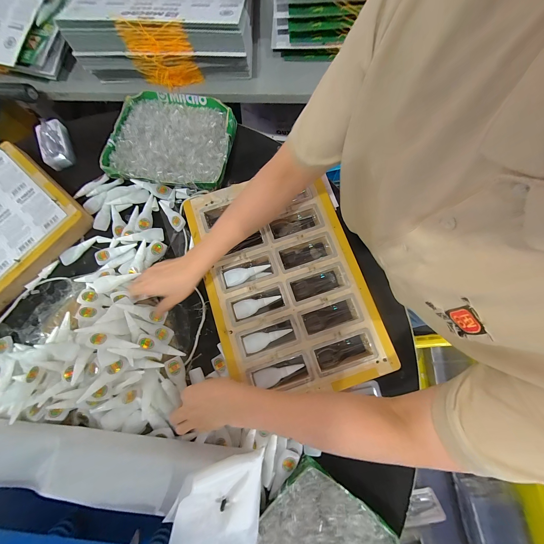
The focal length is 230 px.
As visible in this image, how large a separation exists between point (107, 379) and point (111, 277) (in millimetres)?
177

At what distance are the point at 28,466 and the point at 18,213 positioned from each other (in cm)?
43.7

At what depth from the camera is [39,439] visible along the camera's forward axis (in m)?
0.333

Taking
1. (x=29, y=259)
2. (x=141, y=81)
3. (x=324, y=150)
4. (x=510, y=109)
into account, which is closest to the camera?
(x=510, y=109)

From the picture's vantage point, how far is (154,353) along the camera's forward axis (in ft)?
1.308

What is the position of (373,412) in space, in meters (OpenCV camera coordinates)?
(0.116, 0.161, 0.263)

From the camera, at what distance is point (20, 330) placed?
1.432 feet

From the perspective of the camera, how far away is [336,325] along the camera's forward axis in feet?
1.292

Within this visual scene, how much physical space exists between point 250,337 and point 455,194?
331mm

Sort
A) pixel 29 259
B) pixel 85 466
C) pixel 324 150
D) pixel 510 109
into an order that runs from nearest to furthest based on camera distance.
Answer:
1. pixel 510 109
2. pixel 324 150
3. pixel 85 466
4. pixel 29 259

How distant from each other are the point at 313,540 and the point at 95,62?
3.109ft

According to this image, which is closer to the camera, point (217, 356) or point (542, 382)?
point (542, 382)

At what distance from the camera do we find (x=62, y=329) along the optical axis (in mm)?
409

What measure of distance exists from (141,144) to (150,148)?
2.3 cm

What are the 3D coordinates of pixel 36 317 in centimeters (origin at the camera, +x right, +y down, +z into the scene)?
(-45.5, 8.8, 44.2)

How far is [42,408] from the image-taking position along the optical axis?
0.367 meters

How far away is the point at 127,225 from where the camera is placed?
460 mm

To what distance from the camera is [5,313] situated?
441mm

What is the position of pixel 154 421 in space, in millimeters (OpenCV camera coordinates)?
(-191, 243, 372)

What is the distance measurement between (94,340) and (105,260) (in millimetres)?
157

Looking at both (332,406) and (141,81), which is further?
(141,81)

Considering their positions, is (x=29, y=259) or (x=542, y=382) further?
(x=29, y=259)

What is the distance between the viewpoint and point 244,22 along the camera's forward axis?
1.506 ft
